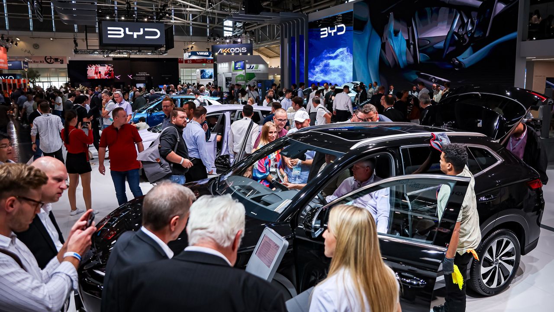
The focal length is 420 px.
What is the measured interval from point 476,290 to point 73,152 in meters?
5.18

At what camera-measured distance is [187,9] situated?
30594mm

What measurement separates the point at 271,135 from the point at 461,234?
9.20 feet

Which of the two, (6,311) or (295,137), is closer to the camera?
(6,311)

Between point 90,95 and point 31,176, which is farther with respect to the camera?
point 90,95

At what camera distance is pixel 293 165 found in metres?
3.97

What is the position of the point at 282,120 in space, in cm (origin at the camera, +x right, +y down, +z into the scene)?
(8, -48, 570)

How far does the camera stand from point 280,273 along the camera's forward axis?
9.17 ft

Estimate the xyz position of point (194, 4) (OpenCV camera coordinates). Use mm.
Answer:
(-6808, -12461, 34656)

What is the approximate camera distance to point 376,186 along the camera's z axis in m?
2.77

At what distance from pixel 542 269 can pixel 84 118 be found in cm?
733

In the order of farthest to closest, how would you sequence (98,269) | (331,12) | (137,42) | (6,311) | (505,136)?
(331,12) → (137,42) → (505,136) → (98,269) → (6,311)

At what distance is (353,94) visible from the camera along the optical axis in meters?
17.1

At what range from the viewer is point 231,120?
29.7ft

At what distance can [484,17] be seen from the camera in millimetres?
13906

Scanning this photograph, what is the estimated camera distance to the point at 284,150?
3854mm

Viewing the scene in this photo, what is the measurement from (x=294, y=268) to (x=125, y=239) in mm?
1277

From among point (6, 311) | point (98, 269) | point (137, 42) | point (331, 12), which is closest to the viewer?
point (6, 311)

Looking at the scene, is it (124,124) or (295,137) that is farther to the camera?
(124,124)

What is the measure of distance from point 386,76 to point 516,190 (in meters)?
15.6

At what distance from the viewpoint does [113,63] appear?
3719cm

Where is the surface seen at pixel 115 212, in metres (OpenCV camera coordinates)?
(-1.40, 0.49, 3.67)

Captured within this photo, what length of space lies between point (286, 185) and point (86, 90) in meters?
21.1
